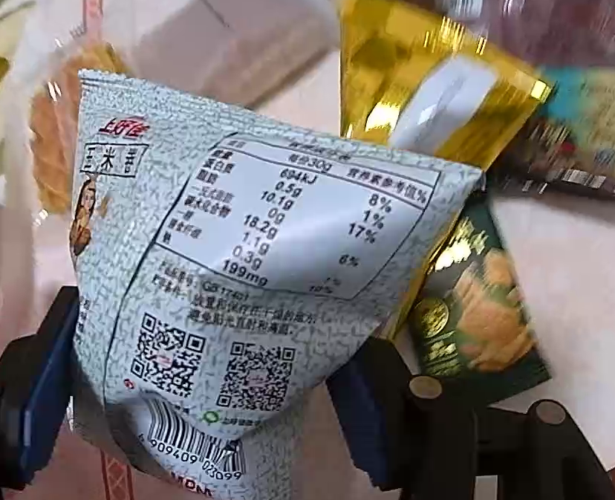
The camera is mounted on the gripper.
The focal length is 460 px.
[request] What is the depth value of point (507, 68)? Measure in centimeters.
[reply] Around 13.8 cm.
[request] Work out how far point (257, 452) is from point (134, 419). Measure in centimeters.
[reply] Around 2.9 cm.
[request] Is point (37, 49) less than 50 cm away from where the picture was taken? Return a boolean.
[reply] True
